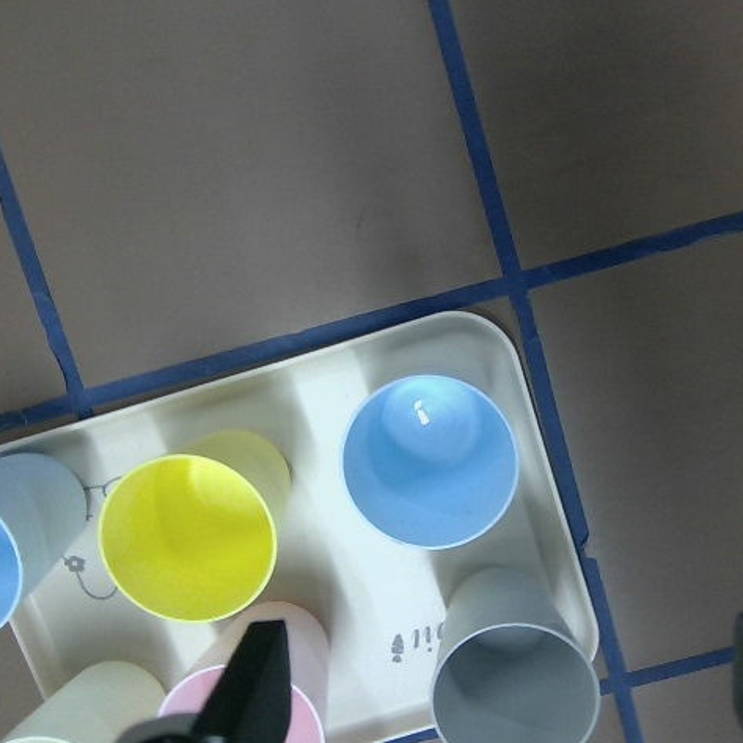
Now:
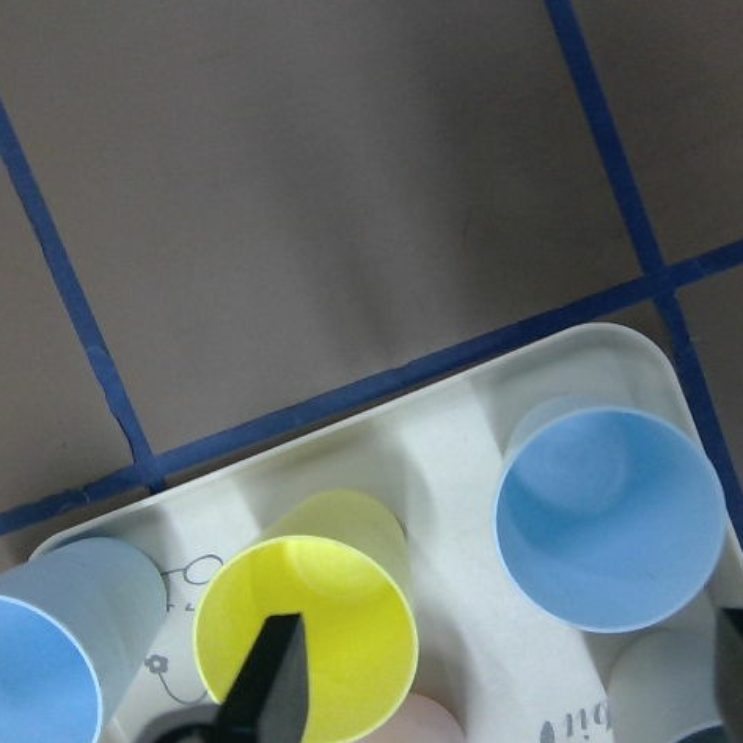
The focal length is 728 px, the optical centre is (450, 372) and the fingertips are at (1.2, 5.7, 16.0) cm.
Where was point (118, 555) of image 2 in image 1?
[48, 468]
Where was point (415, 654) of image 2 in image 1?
[273, 558]
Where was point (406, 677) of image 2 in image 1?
[264, 576]
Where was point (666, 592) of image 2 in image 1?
[474, 525]
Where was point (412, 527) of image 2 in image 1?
[297, 465]
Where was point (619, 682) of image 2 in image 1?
[452, 602]
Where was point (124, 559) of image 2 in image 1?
[53, 472]
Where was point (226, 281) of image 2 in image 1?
[156, 249]
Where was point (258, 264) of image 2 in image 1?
[183, 237]
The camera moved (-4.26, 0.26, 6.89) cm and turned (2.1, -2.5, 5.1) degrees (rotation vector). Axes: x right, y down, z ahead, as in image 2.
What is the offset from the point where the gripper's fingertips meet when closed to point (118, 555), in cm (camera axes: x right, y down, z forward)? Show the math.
Same point in image 1: (48, 468)
Lens distortion: small
Corrected for the turn = (48, 468) rotated by (-2.1, 2.5, -5.1) degrees = (97, 526)
Shift in y = 526 − 555 = -29 px
Pixels from centre = 526 − 372 = 154 px
Depth = (focal length × move down − pixels from centre × move ahead) / shift = (728 × 0.26 − 154 × 6.89) / (-29) = (189.28 − 1061.06) / (-29) = -871.78 / (-29) = 30.1 cm
Right of the camera = (x − centre x) × depth / focal length = (118 − 450) × 30.1 / 728 = -13.7 cm
Down from the camera = (y − centre y) × depth / focal length = (555 − 372) × 30.1 / 728 = 7.6 cm
Offset = (right, down, depth) − fingertips = (-13.7, 7.6, 30.1) − (1.2, 5.7, 16.0) = (-14.9, 1.9, 14.1) cm
Would closing now pinch that exact spot? no
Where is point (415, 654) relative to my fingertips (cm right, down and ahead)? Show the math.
Same point in image 1: (273, 558)
Lens distortion: small
Corrected for the turn = (273, 558) rotated by (-2.1, 2.5, -5.1) degrees = (323, 599)
Shift in x = 323 − 415 = -92 px
Pixels from centre = 323 − 450 = -127 px
Depth = (focal length × move right − pixels from centre × move ahead) / shift = (728 × (-4.26) − (-127) × 6.89) / (-92) = (-3101.28 − (-875.03)) / (-92) = -2226.25 / (-92) = 24.2 cm
Right of the camera = (x − centre x) × depth / focal length = (415 − 450) × 24.2 / 728 = -1.2 cm
Down from the camera = (y − centre y) × depth / focal length = (654 − 372) × 24.2 / 728 = 9.4 cm
Offset = (right, down, depth) − fingertips = (-1.2, 9.4, 24.2) − (1.2, 5.7, 16.0) = (-2.4, 3.7, 8.2) cm
Would closing now pinch that exact spot? no
